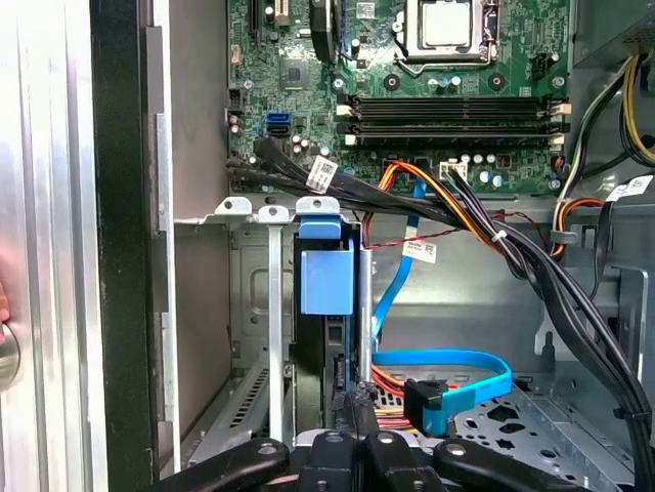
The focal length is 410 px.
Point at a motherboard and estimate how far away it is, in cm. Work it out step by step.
Position in the image: (440, 86)
Opposite edges: (230, 97), (566, 97)
Size in pixels = 566 − 230 = 336 px
Actual size ≈ 23.9 cm
Distance from the camera = focal length × actual size / size in pixels = 410 × 23.9 / 336 = 29.2 cm
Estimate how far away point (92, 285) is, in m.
0.337
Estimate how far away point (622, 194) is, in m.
0.224
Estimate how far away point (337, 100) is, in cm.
27.9
